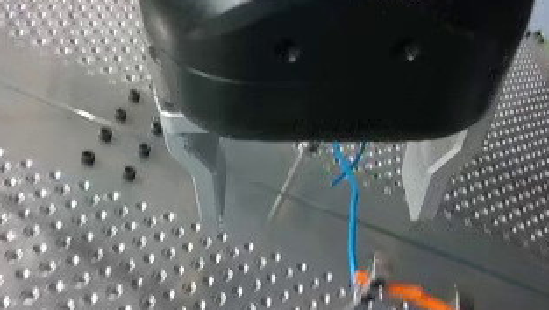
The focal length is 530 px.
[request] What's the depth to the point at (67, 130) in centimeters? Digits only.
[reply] 39.9
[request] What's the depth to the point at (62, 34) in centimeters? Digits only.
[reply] 49.0
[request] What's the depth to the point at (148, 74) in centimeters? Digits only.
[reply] 48.9
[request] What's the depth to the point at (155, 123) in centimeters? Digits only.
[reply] 43.4
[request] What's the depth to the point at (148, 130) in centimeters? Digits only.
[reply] 43.0
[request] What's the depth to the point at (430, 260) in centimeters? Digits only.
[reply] 43.1
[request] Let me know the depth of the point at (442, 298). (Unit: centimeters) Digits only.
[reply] 40.3
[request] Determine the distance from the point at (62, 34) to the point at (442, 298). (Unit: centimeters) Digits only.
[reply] 39.8
